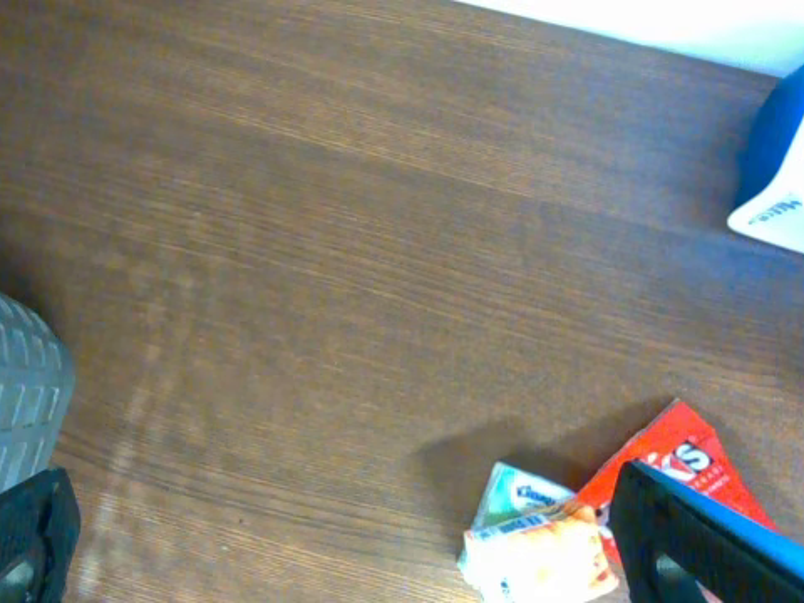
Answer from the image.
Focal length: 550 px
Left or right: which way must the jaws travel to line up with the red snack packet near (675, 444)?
It's right for the red snack packet near (675, 444).
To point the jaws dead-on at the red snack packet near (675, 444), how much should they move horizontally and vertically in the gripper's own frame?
Move 0.220 m right and 0.173 m down.
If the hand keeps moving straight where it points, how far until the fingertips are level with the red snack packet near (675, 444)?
That'd be 0.214 m.
